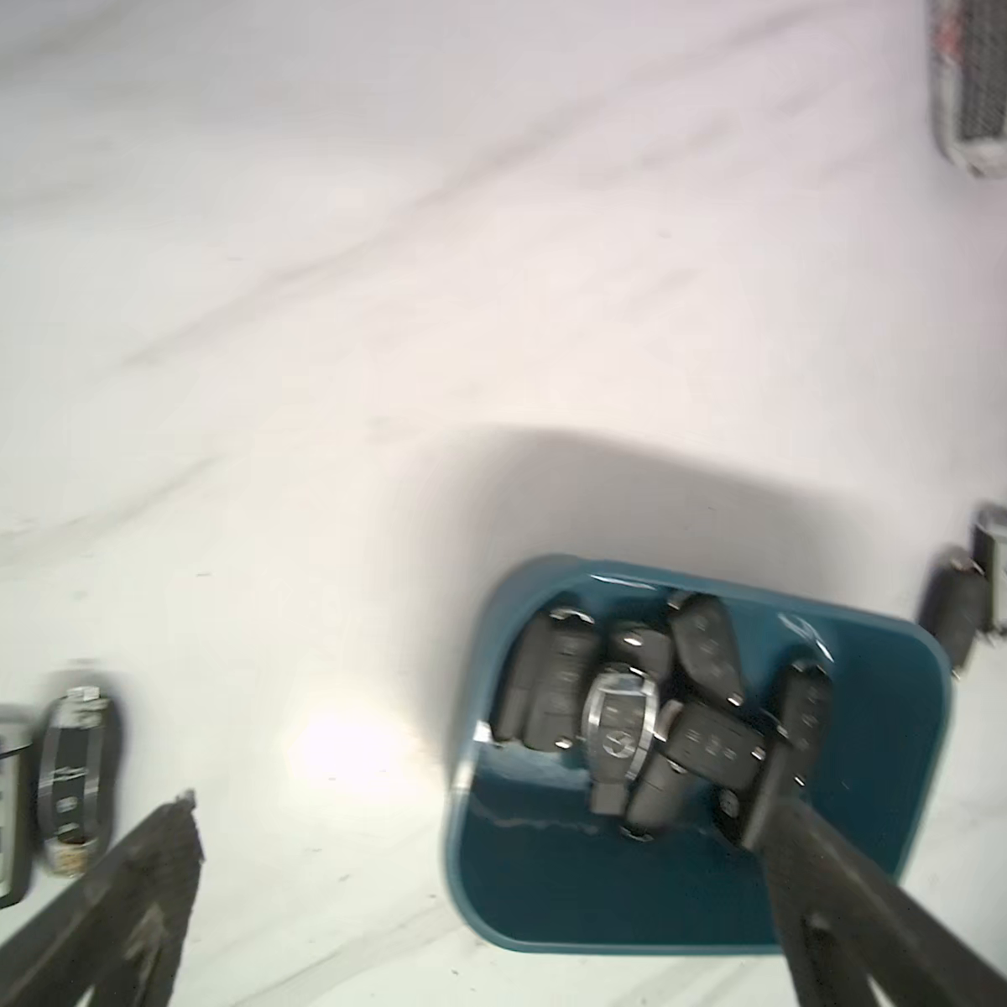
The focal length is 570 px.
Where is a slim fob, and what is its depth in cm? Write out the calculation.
Position in the image: (619, 711)
Endpoints: (601, 813), (629, 665)
Size in pixels = √((629 − 601)² + (813 − 665)²) = 151 px
Actual size ≈ 7.5 cm
Depth = focal length × actual size ÷ size in pixels = 570 × 7.5 ÷ 151 = 28.3 cm
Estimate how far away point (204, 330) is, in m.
0.238
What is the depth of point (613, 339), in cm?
27.8
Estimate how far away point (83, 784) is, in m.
0.238
